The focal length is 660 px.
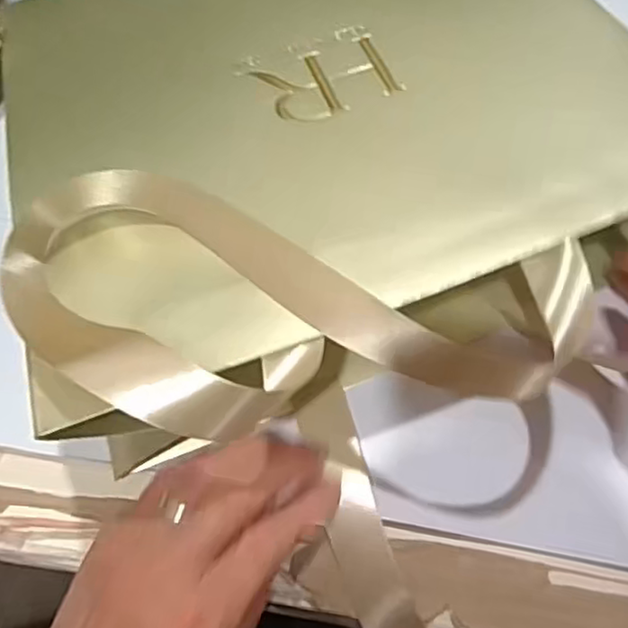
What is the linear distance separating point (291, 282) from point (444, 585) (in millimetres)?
145

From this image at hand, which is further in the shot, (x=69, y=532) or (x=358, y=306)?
(x=69, y=532)

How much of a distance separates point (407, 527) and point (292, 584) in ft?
0.179

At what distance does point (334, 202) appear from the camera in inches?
11.08

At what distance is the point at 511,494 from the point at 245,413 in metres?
0.132

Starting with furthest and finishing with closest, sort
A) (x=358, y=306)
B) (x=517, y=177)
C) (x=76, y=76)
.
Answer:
(x=76, y=76)
(x=517, y=177)
(x=358, y=306)

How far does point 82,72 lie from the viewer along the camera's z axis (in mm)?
349

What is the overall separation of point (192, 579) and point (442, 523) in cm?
10.8

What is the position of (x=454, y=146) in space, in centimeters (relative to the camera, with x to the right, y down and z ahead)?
(6.7, -7.9, 29.9)

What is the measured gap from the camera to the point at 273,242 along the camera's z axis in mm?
269

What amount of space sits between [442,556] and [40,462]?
19.1 cm

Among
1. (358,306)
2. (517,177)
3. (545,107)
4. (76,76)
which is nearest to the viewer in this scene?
(358,306)

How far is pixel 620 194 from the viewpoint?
0.256 metres

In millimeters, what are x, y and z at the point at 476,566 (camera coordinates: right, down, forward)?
(71, 109, 285)

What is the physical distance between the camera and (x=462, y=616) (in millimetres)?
279

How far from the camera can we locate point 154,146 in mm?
304

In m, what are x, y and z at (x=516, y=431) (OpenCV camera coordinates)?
(0.095, 0.055, 0.301)

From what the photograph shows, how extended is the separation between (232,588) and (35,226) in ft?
0.522

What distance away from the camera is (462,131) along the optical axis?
0.997ft

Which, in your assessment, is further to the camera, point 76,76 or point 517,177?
point 76,76

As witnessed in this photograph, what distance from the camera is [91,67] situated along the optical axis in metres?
0.350

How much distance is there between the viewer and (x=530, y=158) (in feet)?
0.931

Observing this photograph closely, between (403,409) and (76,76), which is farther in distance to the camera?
(76,76)
